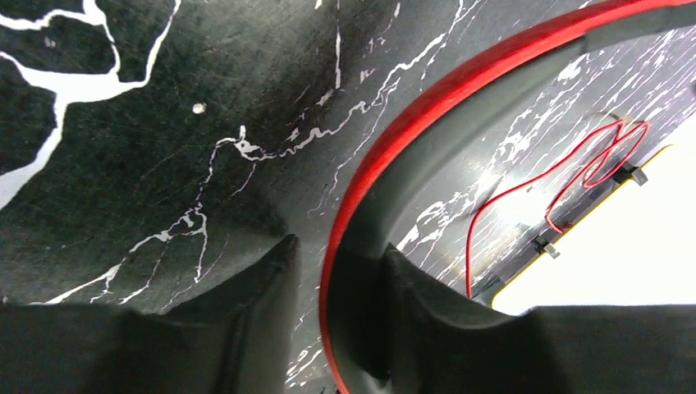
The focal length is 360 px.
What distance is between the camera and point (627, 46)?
21.8 cm

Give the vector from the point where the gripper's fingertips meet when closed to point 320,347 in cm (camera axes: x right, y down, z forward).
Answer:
(-1.5, 10.1, 13.6)

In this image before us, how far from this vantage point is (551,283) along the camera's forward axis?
53.1cm

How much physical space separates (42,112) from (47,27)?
0.017 m

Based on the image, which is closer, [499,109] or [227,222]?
[499,109]

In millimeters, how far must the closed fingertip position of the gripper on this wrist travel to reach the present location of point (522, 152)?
162

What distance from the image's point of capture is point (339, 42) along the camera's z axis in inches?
3.87

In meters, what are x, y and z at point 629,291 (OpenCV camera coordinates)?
(0.428, 0.136, 0.522)

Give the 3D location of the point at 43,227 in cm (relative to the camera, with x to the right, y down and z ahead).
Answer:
(-7.3, 0.7, 8.6)

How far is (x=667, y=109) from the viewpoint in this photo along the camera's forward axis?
41.3 centimetres

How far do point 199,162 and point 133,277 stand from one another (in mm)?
48

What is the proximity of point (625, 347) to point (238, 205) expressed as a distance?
10.8cm

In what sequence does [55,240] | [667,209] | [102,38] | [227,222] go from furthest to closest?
[667,209] > [227,222] > [55,240] > [102,38]

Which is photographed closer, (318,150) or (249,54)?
(249,54)

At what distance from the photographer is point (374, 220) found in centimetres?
10.6

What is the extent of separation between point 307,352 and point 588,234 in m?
0.459

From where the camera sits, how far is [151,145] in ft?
0.287

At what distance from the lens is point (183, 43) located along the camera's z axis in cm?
7.6

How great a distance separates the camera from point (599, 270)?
0.521 m

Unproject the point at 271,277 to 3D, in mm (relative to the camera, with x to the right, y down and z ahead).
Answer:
(-19, 21, 97)

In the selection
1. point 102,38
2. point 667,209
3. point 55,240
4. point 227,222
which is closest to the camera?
point 102,38

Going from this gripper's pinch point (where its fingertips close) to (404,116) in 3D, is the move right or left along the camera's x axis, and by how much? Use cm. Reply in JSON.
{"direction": "right", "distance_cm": 2.0}

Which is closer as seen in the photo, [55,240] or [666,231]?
[55,240]

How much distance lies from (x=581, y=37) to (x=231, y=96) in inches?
3.74

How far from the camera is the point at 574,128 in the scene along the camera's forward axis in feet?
0.884

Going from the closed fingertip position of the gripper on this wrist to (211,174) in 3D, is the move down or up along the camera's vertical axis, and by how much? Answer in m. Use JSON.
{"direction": "up", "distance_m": 0.025}
